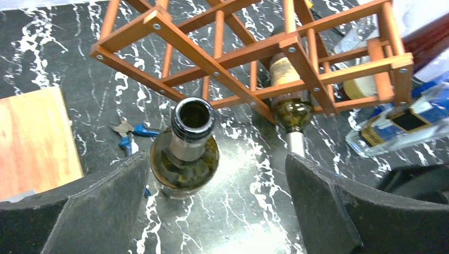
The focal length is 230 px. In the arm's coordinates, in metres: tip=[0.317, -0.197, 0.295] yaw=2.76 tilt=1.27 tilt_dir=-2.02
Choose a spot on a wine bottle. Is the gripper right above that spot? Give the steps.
Wine bottle: at (184, 157)
Spot straight below the gripper: (198, 180)
Error right in the picture ≈ -0.019 m
Error up in the picture ≈ 0.010 m
Picture right, in the arm's axes = (cos(yaw), sin(yaw)) = (cos(2.76), sin(2.76)) = (-0.928, 0.372)
Picture up, in the arm's axes = (-sin(yaw), cos(yaw)) = (-0.372, -0.928)
Move = error right * picture right + error up * picture up = -0.019 * (-0.928, 0.372) + 0.010 * (-0.372, -0.928) = (0.014, -0.016) m
New position = tip + move = (0.317, -0.197) + (0.014, -0.016) = (0.331, -0.213) m
Distance to move = sqrt(0.014^2 + (-0.016)^2) = 0.021 m
Lined up (within 0.02 m)? 0.021 >= 0.02, so no
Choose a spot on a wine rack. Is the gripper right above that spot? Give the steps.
Wine rack: at (390, 65)
Spot straight below the gripper: (198, 180)
Error right in the picture ≈ 0.237 m
Error up in the picture ≈ 0.147 m
Picture right, in the arm's axes = (cos(yaw), sin(yaw)) = (cos(2.76), sin(2.76)) = (-0.928, 0.372)
Picture up, in the arm's axes = (-sin(yaw), cos(yaw)) = (-0.372, -0.928)
Move = error right * picture right + error up * picture up = 0.237 * (-0.928, 0.372) + 0.147 * (-0.372, -0.928) = (-0.275, -0.048) m
New position = tip + move = (0.317, -0.197) + (-0.275, -0.048) = (0.042, -0.245) m
Distance to move = sqrt((-0.275)^2 + (-0.048)^2) = 0.279 m
Lined up (within 0.02 m)? 0.279 >= 0.02, so no
